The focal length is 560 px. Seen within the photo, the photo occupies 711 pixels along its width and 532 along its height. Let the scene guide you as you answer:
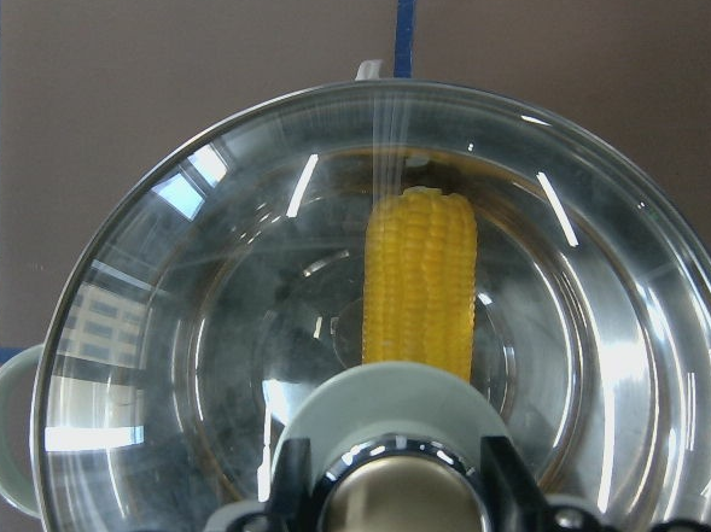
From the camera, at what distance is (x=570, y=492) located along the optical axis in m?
0.241

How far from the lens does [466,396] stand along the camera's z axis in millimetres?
154

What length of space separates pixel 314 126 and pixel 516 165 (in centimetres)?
7.2

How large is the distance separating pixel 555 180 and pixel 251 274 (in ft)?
0.450

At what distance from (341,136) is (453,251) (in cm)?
6.8

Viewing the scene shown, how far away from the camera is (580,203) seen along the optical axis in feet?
0.631

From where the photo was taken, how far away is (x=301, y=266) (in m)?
0.271

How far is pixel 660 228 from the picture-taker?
0.594 feet

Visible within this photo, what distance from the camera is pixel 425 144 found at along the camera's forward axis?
0.650 feet

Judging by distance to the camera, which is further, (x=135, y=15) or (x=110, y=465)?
(x=135, y=15)

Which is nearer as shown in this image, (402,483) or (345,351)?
(402,483)

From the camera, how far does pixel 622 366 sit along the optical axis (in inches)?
8.65

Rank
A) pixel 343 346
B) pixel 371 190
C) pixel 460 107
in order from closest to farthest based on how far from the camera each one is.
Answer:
pixel 460 107 → pixel 371 190 → pixel 343 346

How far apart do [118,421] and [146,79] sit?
203 millimetres

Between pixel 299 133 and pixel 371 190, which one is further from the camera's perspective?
pixel 371 190

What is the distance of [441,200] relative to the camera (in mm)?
229

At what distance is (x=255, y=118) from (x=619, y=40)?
235 millimetres

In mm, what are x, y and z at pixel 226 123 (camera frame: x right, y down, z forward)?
(-44, -48, 188)

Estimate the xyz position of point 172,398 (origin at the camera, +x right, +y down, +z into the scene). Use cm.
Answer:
(-7.7, 5.6, 23.6)

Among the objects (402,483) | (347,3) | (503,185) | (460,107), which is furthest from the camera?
(347,3)

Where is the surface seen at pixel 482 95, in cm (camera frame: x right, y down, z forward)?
(4.1, -5.5, 17.8)

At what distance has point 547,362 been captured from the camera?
0.853ft

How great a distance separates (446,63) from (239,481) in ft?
0.810
